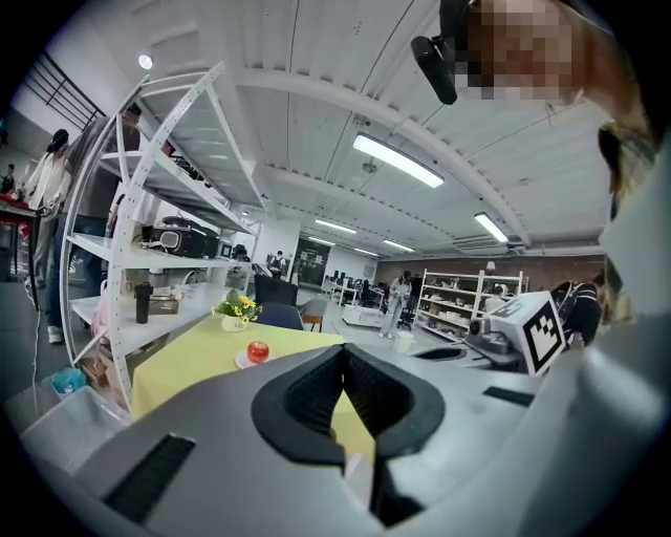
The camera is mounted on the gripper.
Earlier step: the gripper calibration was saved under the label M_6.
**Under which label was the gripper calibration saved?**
The gripper calibration was saved under the label M_6.

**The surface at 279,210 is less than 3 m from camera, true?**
No

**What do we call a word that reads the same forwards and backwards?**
It is called a palindrome.

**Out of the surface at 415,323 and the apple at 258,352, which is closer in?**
apple at 258,352

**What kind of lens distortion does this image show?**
Wide-angle fisheye distortion

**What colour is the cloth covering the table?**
Yellow

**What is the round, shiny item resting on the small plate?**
It is an apple.

